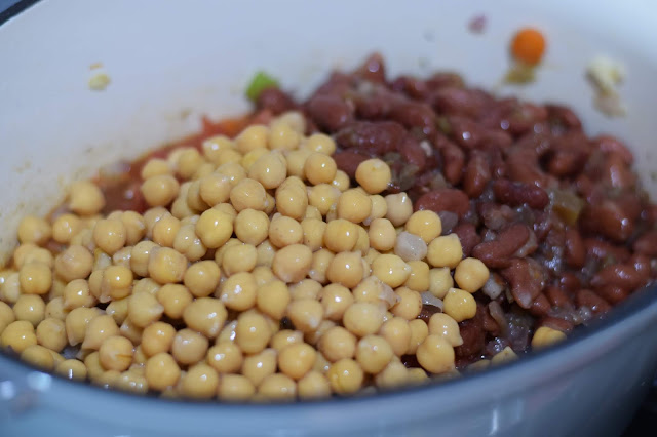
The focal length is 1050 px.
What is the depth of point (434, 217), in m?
0.286
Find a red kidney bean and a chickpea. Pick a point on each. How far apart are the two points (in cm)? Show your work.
Red kidney bean: at (372, 136), depth ≈ 30.4 cm
Chickpea: at (363, 318), depth ≈ 25.6 cm
Difference in the image plane ≈ 4.8 cm
Depth difference = 30.4 - 25.6 = 4.8 cm
Distance = √(difference in the image plane² + depth difference²) = √(4.8² + 4.8²) = 6.8 cm
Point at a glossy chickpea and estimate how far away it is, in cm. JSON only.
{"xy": [346, 269], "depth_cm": 26.5}
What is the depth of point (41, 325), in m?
0.273
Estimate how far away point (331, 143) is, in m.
0.305
